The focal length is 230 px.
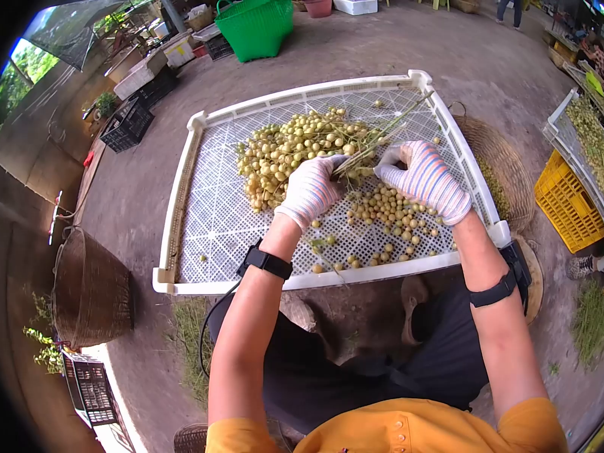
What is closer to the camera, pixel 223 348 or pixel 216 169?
pixel 223 348

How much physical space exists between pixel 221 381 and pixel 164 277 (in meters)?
0.348

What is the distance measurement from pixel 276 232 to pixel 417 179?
0.194m

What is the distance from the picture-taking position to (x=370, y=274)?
396 millimetres

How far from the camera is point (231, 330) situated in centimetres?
26.0

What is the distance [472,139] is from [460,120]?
0.112 m

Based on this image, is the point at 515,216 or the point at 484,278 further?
the point at 515,216

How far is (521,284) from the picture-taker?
0.680ft

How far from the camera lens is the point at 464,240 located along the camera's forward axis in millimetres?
230

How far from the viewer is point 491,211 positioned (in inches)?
14.53

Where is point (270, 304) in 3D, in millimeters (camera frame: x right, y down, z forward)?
(-42, 102, 293)

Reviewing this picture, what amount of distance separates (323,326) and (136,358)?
3.048ft

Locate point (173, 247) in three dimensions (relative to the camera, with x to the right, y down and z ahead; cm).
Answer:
(-33.5, 5.5, 53.4)

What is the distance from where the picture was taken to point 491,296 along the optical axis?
0.677 ft

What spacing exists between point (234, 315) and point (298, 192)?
182 millimetres

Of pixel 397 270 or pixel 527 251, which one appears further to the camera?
pixel 527 251

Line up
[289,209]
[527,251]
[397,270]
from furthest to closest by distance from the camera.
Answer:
[527,251] > [397,270] > [289,209]

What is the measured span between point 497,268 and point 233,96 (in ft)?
5.038

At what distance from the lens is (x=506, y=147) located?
60.3 cm

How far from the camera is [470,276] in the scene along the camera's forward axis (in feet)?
0.758

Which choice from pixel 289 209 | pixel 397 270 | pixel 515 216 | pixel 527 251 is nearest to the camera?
pixel 289 209

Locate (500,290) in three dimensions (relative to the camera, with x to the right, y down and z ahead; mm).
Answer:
(239, 81, 197)

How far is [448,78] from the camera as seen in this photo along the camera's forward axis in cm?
97.7
